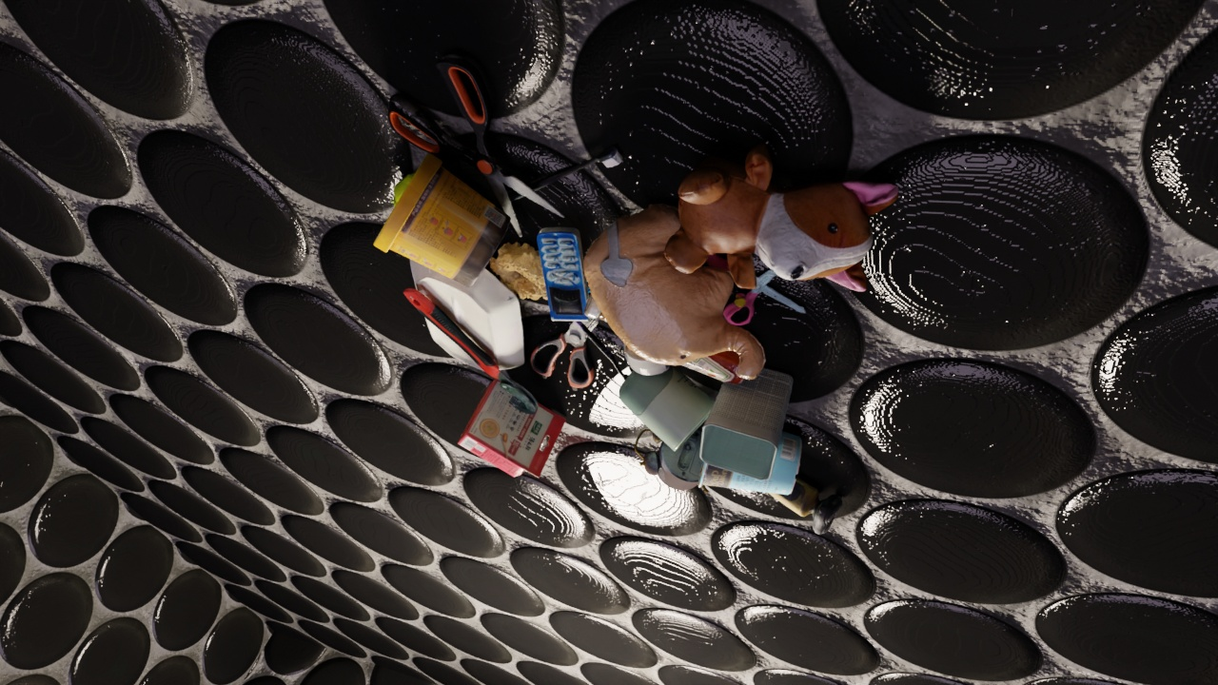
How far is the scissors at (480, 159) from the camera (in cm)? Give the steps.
Opposite edges: (453, 60), (550, 214)
Real size across the line of sight ≈ 19.9 cm
Size in the image = sqrt((550 - 453)^2 + (214 - 60)^2) = 182 px
Focal length ≈ 870 px
Distance = focal length * real size / size in the image = 870 * 19.9 / 182 = 95.1 cm
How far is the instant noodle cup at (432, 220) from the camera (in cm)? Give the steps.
Opposite edges: (395, 193), (502, 238)
Real size across the line of sight ≈ 12.9 cm
Size in the image = sqrt((502 - 395)^2 + (238 - 193)^2) = 116 px
Distance = focal length * real size / size in the image = 870 * 12.9 / 116 = 96.8 cm
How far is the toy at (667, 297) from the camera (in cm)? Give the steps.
Opposite edges: (624, 217), (754, 379)
Real size across the line of sight ≈ 22.6 cm
Size in the image = sqrt((754 - 624)^2 + (379 - 217)^2) = 208 px
Distance = focal length * real size / size in the image = 870 * 22.6 / 208 = 94.5 cm
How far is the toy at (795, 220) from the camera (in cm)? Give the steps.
Opposite edges: (677, 193), (870, 244)
Real size across the line of sight ≈ 18.9 cm
Size in the image = sqrt((870 - 677)^2 + (244 - 193)^2) = 200 px
Distance = focal length * real size / size in the image = 870 * 18.9 / 200 = 82.2 cm
